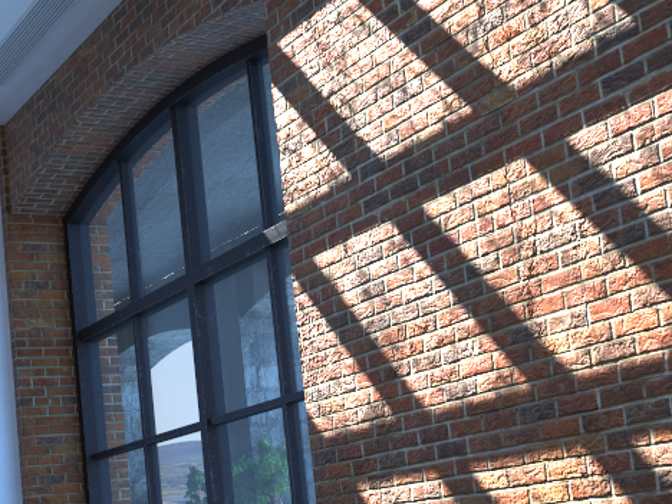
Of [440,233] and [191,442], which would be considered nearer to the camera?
[440,233]

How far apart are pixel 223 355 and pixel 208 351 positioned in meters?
0.16

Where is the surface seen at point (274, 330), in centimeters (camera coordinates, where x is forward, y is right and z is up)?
(641, -31, -40)

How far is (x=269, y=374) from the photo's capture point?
6539mm

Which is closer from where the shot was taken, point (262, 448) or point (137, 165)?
point (262, 448)

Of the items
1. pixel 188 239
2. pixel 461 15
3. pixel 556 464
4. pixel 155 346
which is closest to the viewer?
pixel 556 464

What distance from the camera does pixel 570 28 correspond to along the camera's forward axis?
13.2 ft

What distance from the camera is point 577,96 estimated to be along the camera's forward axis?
399cm

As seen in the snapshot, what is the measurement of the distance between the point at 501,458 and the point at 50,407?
193 inches

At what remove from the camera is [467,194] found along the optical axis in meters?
4.43

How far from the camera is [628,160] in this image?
3.80 metres

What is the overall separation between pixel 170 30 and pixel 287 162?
1.46 metres

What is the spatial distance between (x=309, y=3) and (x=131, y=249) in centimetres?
305

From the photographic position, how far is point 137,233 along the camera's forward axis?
7981 millimetres

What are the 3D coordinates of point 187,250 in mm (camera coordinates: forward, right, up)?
(7228, -842, 5)

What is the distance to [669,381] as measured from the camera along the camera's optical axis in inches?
143

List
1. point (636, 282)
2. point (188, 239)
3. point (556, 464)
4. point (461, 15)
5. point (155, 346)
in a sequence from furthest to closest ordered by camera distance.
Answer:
point (155, 346) > point (188, 239) > point (461, 15) > point (556, 464) > point (636, 282)

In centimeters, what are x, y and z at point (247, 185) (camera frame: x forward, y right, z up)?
(678, -47, 35)

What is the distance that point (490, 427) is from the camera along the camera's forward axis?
4.28 meters

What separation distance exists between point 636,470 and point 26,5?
15.1 feet

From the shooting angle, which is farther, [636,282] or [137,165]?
[137,165]

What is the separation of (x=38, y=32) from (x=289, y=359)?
2506 millimetres

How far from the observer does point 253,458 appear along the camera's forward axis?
6655 mm
